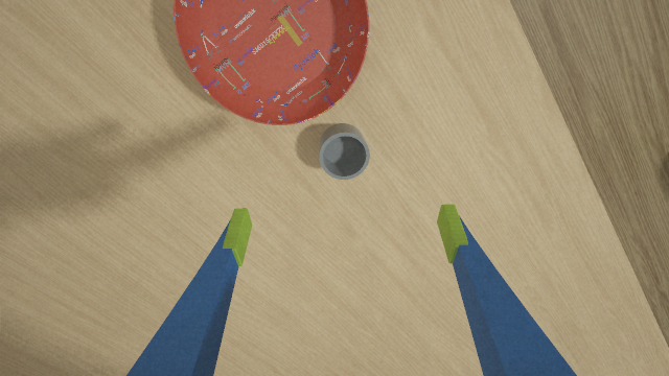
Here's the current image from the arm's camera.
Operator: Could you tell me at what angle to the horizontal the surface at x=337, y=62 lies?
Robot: 45°
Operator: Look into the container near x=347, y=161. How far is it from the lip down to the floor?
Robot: 2.4 cm
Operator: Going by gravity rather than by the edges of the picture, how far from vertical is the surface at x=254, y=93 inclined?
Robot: 44°
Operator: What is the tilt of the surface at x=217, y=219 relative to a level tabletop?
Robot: 0°
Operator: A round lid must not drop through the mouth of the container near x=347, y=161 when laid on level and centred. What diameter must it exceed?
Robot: 3.6 cm
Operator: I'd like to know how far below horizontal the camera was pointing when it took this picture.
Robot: 63°
